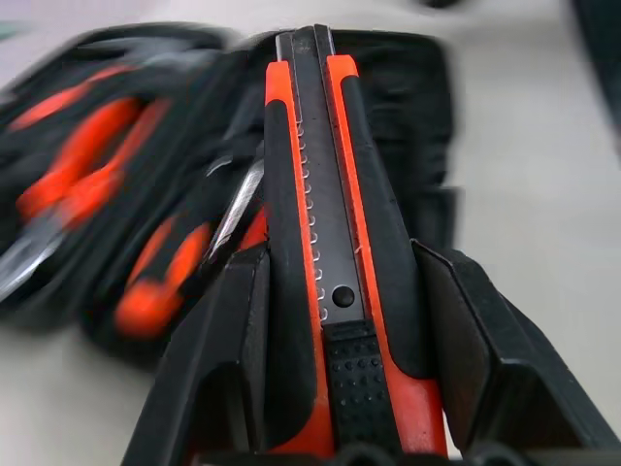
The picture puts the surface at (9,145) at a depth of 20.0 centimeters.
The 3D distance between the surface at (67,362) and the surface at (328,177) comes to 12.4 centimeters.
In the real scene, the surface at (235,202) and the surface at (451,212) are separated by 9.1 centimeters, point to point.
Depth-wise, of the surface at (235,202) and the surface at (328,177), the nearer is the surface at (328,177).
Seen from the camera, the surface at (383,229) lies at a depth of 9.5 centimeters.
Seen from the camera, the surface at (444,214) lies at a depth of 15.5 centimeters.
